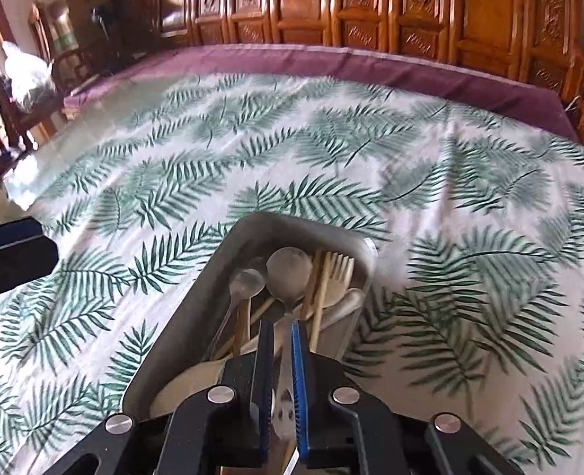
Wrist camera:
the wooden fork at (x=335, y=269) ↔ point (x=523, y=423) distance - 8.4 inches
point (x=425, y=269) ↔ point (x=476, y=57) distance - 40.3 inches
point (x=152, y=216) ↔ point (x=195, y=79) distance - 18.4 inches
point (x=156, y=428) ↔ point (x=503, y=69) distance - 49.9 inches
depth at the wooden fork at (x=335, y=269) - 11.0 inches
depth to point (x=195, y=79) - 27.1 inches
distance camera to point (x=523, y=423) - 7.1 inches
